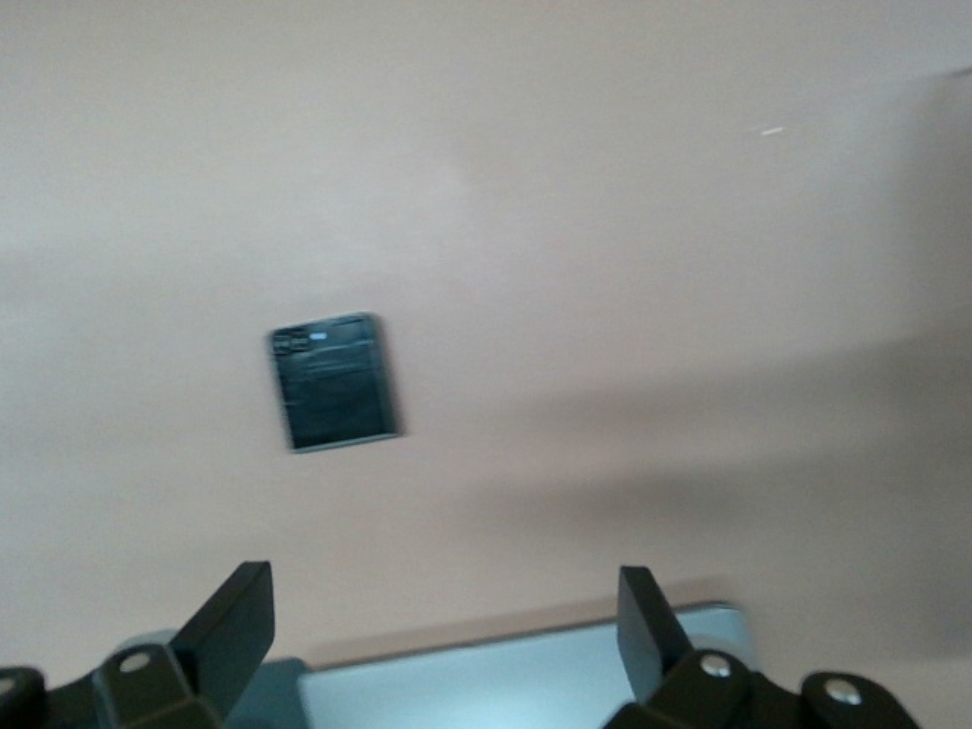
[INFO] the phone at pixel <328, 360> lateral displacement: left 9.4 cm
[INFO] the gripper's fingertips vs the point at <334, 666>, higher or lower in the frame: higher
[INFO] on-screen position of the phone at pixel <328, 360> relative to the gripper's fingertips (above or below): above
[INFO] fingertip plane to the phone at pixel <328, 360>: 23.4 cm
